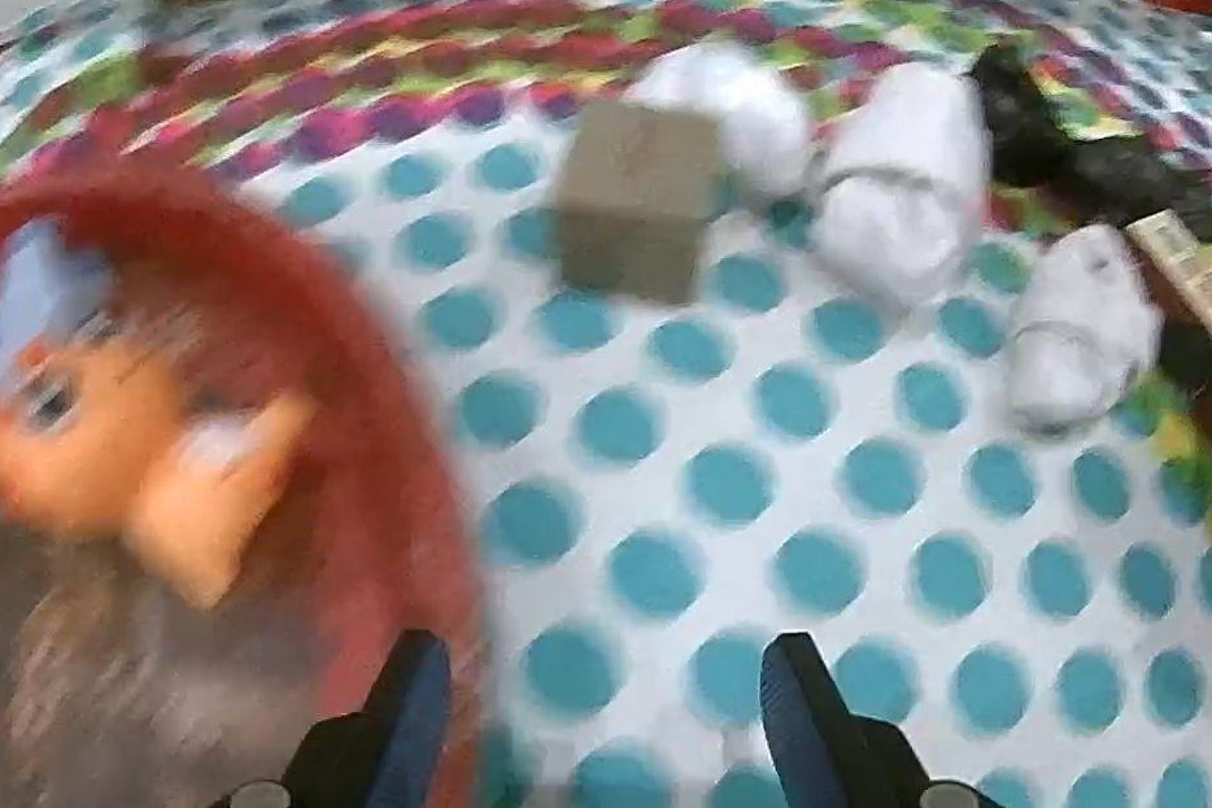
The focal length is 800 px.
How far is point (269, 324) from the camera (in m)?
0.23
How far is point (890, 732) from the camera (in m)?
0.09
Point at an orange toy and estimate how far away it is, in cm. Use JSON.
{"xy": [94, 444], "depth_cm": 14.9}
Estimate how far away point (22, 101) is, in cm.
27.0
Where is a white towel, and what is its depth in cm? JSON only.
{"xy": [901, 180], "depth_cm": 21.7}
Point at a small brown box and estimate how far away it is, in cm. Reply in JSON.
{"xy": [633, 197], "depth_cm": 20.7}
